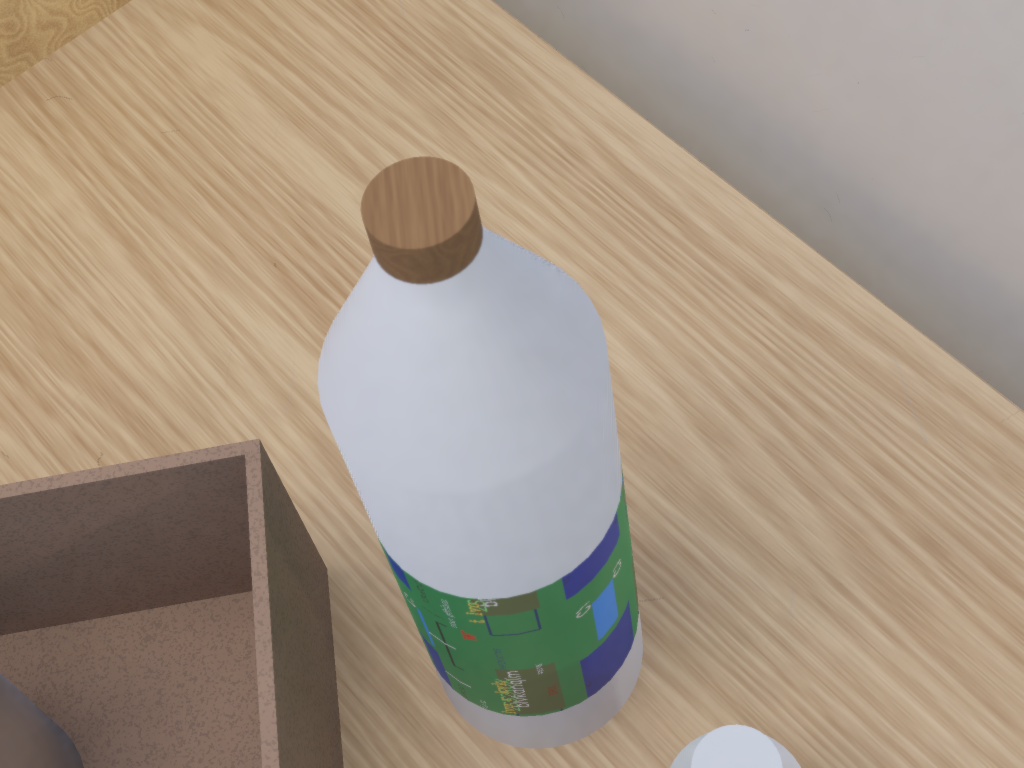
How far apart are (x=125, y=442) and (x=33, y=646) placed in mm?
106

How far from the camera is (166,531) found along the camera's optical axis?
0.643 metres

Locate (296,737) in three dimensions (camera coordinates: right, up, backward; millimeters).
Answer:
(-78, -128, -572)

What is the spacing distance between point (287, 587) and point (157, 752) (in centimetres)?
11.7

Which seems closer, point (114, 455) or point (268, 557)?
point (268, 557)

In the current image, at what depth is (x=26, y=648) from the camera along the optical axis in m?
0.698

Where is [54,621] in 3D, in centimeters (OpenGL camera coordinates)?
(-20.2, -10.5, -69.9)

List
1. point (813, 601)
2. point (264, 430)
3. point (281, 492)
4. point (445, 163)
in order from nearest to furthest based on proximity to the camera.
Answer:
1. point (445, 163)
2. point (281, 492)
3. point (813, 601)
4. point (264, 430)

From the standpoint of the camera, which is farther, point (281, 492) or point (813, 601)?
point (813, 601)

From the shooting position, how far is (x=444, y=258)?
1.336 ft

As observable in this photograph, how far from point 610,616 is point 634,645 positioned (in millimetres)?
61

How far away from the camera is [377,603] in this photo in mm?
693

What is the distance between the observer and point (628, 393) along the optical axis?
2.405ft

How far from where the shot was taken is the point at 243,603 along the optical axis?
69.7 cm

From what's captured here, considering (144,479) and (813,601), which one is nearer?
(144,479)

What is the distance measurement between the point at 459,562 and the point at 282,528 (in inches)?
5.54

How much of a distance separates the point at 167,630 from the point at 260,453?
138mm

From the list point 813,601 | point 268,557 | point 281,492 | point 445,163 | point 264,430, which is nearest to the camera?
point 445,163

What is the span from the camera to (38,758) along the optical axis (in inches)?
24.18

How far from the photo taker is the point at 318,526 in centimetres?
71.6

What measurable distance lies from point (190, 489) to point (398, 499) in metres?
0.174

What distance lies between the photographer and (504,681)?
1.920 feet

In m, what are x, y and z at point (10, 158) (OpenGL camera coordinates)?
(-0.271, 0.122, -0.853)
